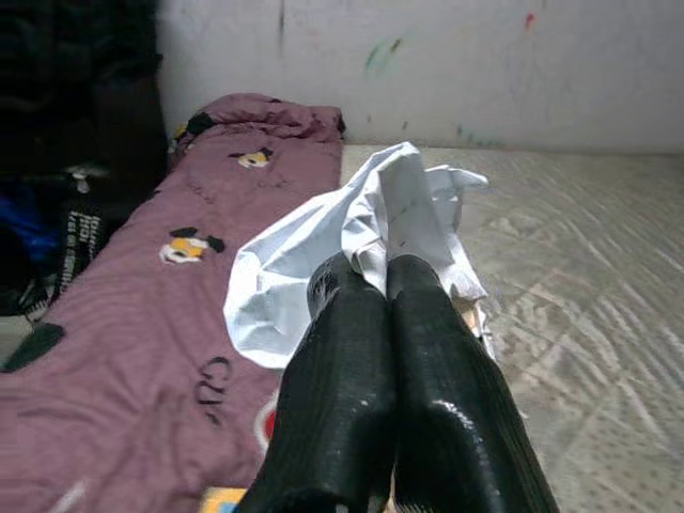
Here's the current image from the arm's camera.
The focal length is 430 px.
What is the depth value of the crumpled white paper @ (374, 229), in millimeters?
91 mm from the camera.
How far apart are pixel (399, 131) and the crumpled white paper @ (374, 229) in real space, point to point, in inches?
That's roughly 54.5 in.
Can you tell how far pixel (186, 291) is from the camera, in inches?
Estimated at 27.9 in.
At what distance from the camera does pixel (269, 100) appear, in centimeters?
Close to 132.1 cm.
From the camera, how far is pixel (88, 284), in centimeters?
Depth: 71.6 cm.
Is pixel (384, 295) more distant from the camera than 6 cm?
Yep
